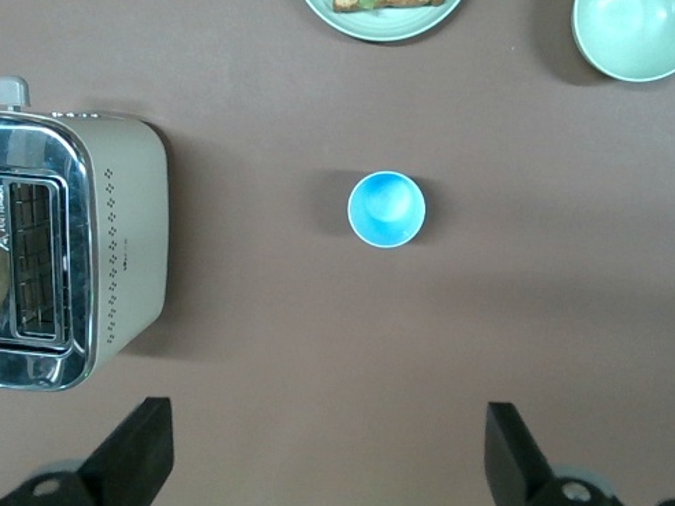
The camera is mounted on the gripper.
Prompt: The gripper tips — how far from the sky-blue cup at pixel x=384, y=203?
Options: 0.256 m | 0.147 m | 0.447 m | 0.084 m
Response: 0.447 m

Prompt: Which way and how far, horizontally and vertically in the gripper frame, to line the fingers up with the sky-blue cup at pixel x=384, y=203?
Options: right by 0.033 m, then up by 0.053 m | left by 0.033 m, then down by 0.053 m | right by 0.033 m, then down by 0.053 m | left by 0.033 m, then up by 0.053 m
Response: right by 0.033 m, then up by 0.053 m

